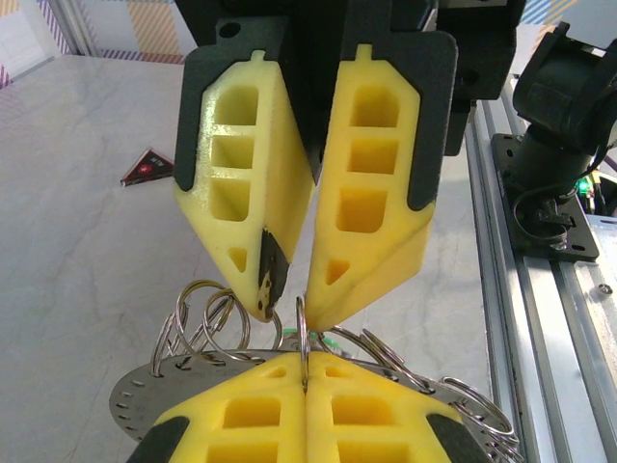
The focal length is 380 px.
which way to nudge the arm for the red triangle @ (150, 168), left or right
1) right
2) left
2) left
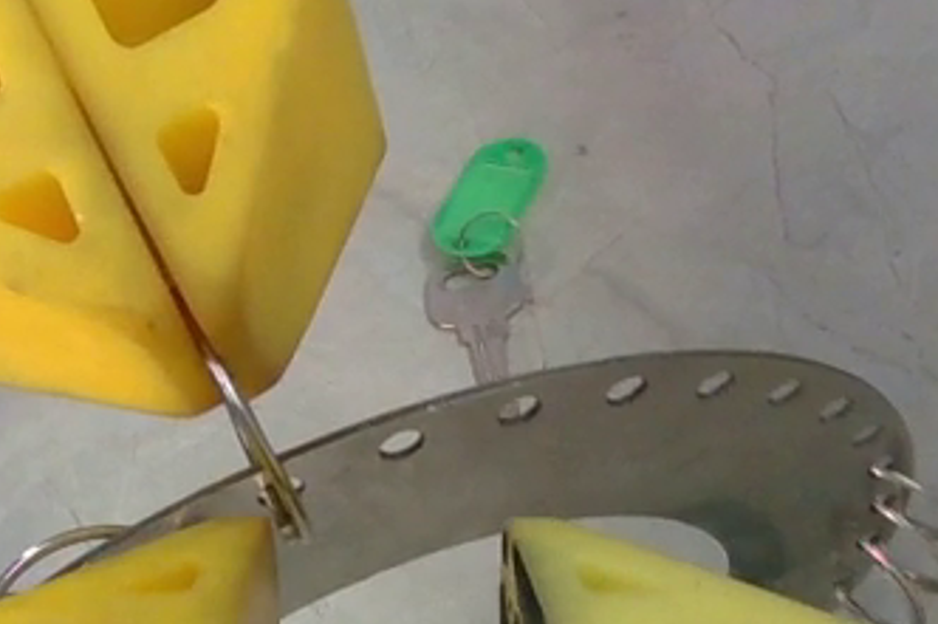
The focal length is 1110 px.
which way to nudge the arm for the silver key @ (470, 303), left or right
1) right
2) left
1) right
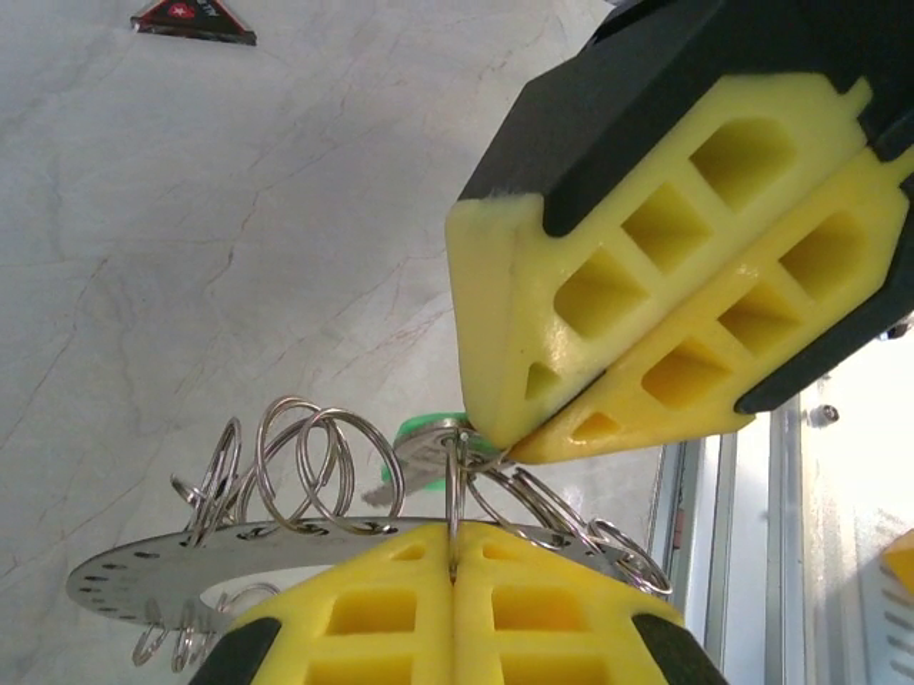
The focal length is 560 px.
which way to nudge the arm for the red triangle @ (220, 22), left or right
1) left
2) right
1) left
